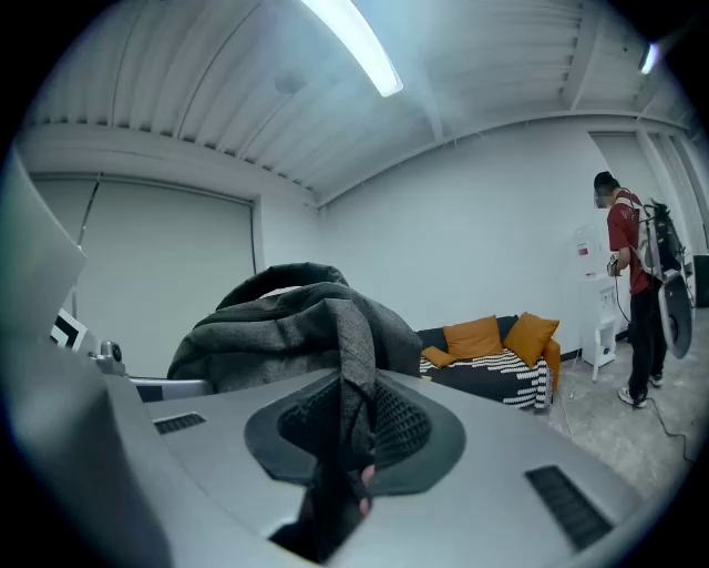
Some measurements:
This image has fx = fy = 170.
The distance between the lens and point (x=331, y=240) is 2930 mm.
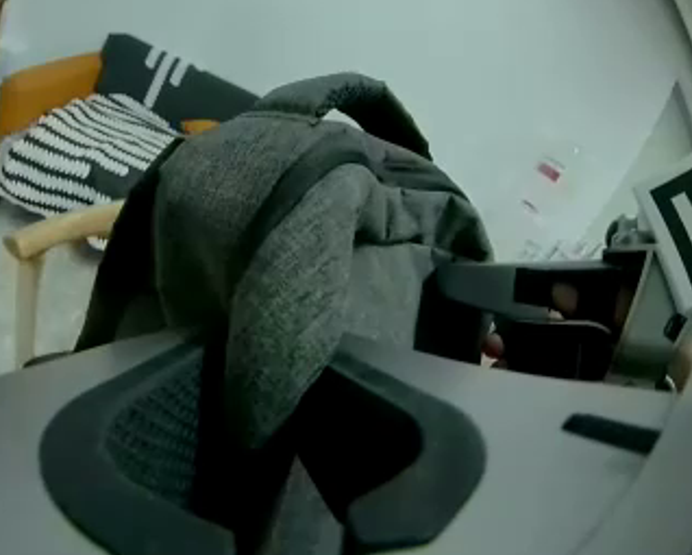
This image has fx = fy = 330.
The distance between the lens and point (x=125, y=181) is 843 mm.
